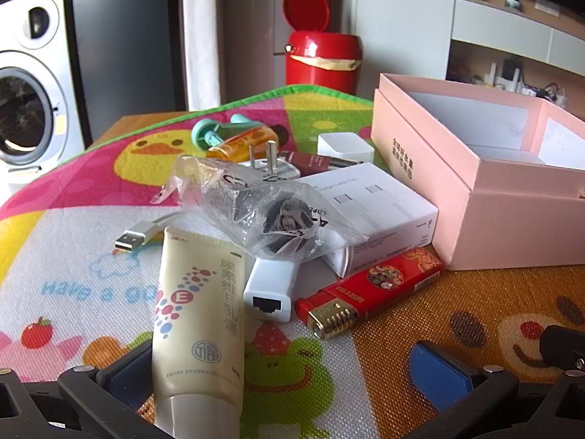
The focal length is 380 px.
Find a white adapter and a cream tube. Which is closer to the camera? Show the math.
White adapter: pixel (268, 288), depth ≈ 15.9 cm
Cream tube: pixel (199, 326), depth ≈ 11.2 cm
Compare the depths: 11.2 < 15.9
Answer: cream tube
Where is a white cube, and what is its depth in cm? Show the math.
Position in the image: (344, 148)
Opposite edges: (317, 140), (374, 150)
Apparent span = √((374 - 317)² + (150 - 140)²) = 58 px
True span ≈ 4.5 cm
Depth = focal length · true span / apparent span = 380 · 4.5 / 58 = 29.5 cm
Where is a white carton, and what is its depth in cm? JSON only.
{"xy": [367, 214], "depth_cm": 19.5}
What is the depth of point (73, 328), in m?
0.149
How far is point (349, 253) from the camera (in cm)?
17.6
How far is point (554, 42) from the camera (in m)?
1.362
